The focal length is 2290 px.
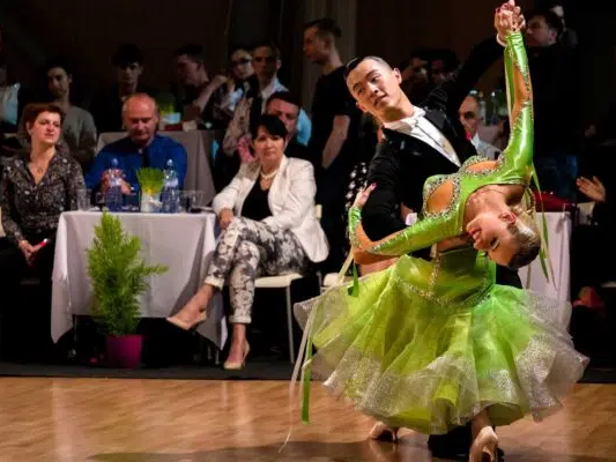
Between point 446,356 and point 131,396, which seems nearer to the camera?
point 446,356

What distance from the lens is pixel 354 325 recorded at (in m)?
6.23

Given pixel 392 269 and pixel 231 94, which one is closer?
pixel 392 269

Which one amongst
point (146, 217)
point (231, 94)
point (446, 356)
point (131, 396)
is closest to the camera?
point (446, 356)

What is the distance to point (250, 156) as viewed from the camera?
1155 cm

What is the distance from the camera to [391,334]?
241 inches

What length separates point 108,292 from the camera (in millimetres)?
10605

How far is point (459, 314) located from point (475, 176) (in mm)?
383

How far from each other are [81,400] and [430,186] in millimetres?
3190

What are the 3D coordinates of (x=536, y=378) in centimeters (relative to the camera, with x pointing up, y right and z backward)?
(-37, 58, -580)

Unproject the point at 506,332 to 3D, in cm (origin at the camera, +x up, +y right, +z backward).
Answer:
(-26, 52, -593)

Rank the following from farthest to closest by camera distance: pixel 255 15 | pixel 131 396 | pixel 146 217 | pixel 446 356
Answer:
pixel 255 15
pixel 146 217
pixel 131 396
pixel 446 356

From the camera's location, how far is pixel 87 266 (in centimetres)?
1083

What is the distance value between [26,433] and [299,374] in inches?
94.8

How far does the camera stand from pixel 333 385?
20.1 ft

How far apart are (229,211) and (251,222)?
18cm

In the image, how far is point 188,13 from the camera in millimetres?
17228

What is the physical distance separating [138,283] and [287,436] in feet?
11.7

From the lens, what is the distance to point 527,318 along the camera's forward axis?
19.7 ft

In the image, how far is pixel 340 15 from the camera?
1545 centimetres

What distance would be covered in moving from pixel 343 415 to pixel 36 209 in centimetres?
364

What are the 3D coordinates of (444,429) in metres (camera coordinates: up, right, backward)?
(-0.50, 0.34, -5.77)

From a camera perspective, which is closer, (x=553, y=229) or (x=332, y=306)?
(x=332, y=306)
